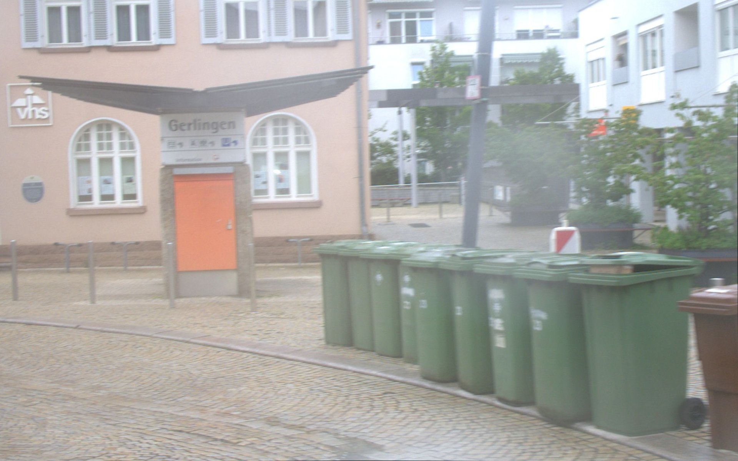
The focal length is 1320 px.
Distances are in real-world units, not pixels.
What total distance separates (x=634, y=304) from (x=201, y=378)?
5515 mm

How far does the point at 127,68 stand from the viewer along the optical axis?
29.8 metres

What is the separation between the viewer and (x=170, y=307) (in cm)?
1959

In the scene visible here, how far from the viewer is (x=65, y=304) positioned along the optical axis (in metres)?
20.3

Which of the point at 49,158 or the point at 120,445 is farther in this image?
the point at 49,158

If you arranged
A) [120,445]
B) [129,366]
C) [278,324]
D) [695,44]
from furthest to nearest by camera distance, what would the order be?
[695,44], [278,324], [129,366], [120,445]

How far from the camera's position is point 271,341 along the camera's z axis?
14.6 meters

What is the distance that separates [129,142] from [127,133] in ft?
0.69

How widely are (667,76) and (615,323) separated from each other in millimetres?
32060

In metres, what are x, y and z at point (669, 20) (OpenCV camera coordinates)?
(8.72, -5.90, 37.99)

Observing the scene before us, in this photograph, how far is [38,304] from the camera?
2025cm

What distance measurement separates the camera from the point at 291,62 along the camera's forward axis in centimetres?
3006

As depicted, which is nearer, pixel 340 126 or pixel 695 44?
pixel 340 126

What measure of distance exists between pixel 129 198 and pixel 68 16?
4320 mm

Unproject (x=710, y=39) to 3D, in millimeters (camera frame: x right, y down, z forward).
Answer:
(9363, -5034, 35860)

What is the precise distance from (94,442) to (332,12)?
2179cm

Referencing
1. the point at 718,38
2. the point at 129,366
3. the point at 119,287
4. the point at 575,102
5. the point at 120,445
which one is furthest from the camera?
the point at 575,102

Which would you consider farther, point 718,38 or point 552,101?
point 552,101

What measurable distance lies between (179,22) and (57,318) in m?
13.3

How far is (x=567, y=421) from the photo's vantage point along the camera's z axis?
857cm

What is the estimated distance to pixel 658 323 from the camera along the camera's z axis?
7989 millimetres

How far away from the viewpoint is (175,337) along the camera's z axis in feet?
49.5

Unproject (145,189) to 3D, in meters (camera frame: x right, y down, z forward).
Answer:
(-5.08, -0.83, 30.32)
